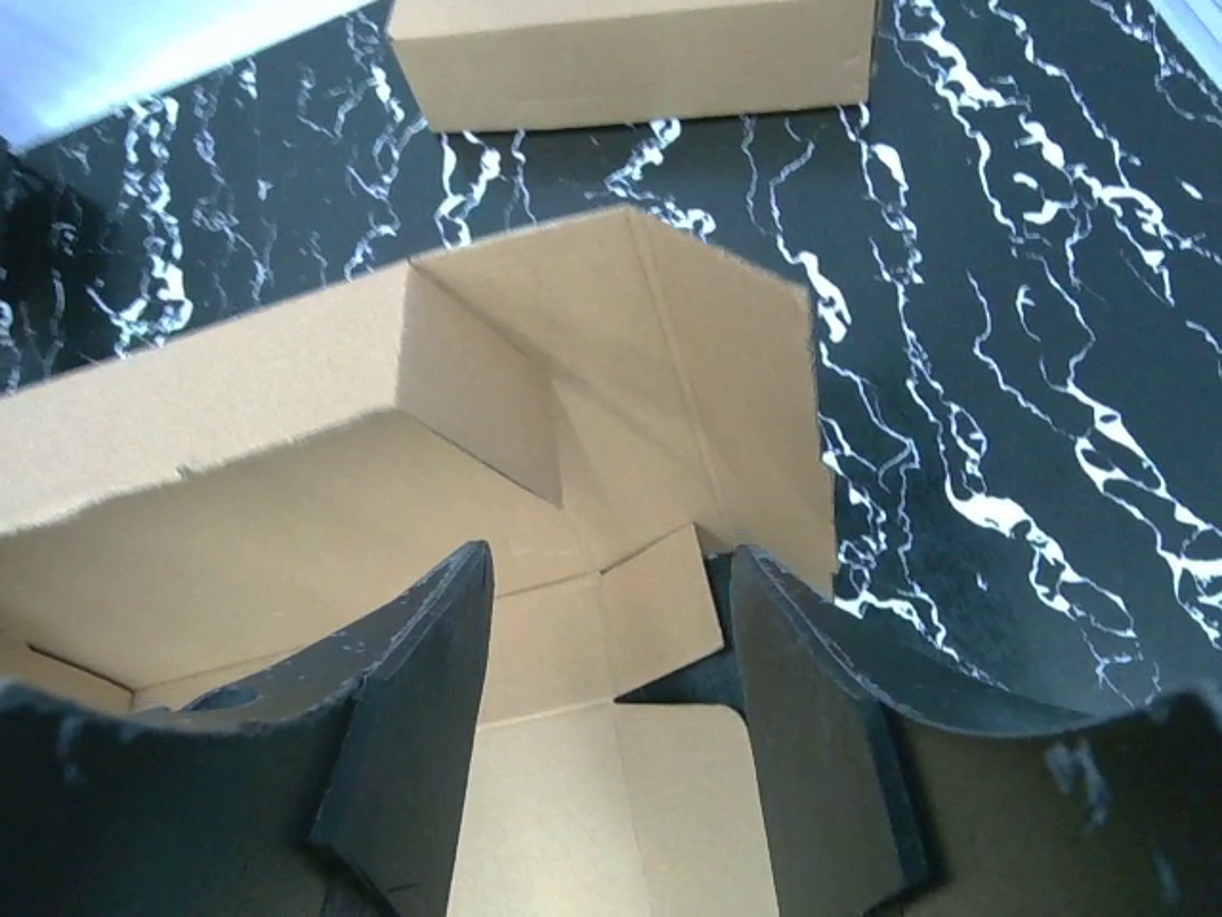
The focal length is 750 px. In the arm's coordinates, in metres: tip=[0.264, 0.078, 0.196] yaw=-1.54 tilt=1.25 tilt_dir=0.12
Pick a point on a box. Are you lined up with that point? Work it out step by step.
Box: at (489, 65)
Where the gripper would land, going straight down: (728, 663)
Gap right in the picture ≈ -0.105 m
Gap up in the picture ≈ 0.318 m
Picture right, in the arm's axes = (cos(yaw), sin(yaw)) = (cos(-1.54), sin(-1.54)) = (0.031, -1.000)
Picture up, in the arm's axes = (-sin(yaw), cos(yaw)) = (1.000, 0.031)
Move = gap right · picture right + gap up · picture up = -0.105 · (0.031, -1.000) + 0.318 · (1.000, 0.031) = (0.315, 0.115) m
Goal = tip + move = (0.264, 0.078) + (0.315, 0.115) = (0.579, 0.193) m
Length of the move = √(0.315² + 0.115²) = 0.335 m
Lined up (within 0.02 m)? 0.335 ≥ 0.02, so no
